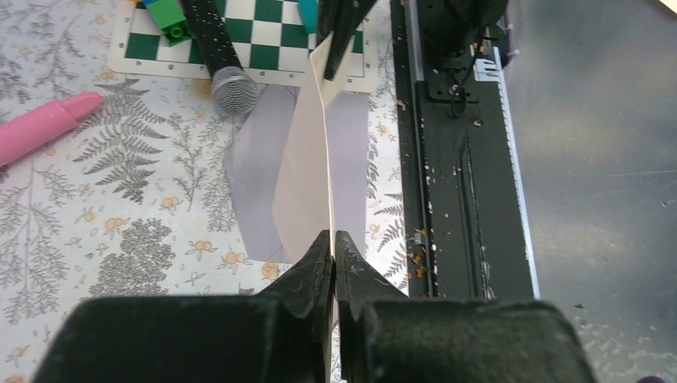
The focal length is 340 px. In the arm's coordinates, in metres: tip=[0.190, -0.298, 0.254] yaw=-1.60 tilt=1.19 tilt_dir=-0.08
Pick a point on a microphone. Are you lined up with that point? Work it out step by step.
Microphone: at (233, 85)
Spot straight below the gripper: (310, 279)
Error right in the image: about -0.093 m
Error up in the image: about 0.199 m
Image right, in the arm's axes = (cos(yaw), sin(yaw)) = (cos(-1.60), sin(-1.60)) = (-0.029, -1.000)
Image up, in the arm's axes = (-sin(yaw), cos(yaw)) = (1.000, -0.029)
Move = error right * image right + error up * image up = -0.093 * (-0.029, -1.000) + 0.199 * (1.000, -0.029) = (0.202, 0.087) m
Target = tip + move = (0.190, -0.298) + (0.202, 0.087) = (0.392, -0.211) m
Length of the move = sqrt(0.202^2 + 0.087^2) = 0.220 m
Lined up (within 0.02 m)? 0.220 >= 0.02, so no
